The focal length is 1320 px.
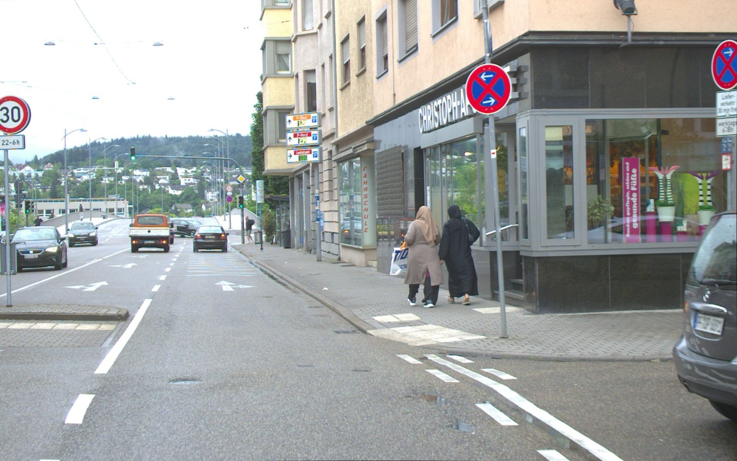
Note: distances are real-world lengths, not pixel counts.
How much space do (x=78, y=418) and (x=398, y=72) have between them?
72.9ft

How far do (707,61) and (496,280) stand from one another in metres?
5.06

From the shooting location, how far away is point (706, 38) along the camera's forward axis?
18007mm

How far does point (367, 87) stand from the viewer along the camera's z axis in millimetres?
37444

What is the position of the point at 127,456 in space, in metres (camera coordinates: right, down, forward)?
(-1.50, 1.44, 8.26)

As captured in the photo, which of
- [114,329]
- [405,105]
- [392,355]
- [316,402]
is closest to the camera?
[316,402]

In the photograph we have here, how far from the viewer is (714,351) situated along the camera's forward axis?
27.6 feet

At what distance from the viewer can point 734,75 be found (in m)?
15.9

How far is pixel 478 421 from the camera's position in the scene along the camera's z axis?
948cm

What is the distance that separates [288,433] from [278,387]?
230cm

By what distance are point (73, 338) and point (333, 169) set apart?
3280 centimetres

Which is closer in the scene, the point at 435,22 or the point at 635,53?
the point at 635,53

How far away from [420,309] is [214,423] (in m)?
10.5

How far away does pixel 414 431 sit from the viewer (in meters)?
9.17

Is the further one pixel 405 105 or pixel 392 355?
pixel 405 105

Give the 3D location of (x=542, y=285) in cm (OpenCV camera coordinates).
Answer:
(271, 91, 2025)

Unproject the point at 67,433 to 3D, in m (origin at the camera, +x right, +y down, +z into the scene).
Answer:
(-2.06, 1.42, 9.07)

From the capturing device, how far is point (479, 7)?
22.0 meters

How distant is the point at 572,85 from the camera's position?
17957 mm

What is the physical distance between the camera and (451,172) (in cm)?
2385

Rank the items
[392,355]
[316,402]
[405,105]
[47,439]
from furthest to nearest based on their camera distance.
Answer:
1. [405,105]
2. [392,355]
3. [316,402]
4. [47,439]

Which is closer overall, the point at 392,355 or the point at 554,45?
the point at 392,355

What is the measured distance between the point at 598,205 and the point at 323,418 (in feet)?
30.1
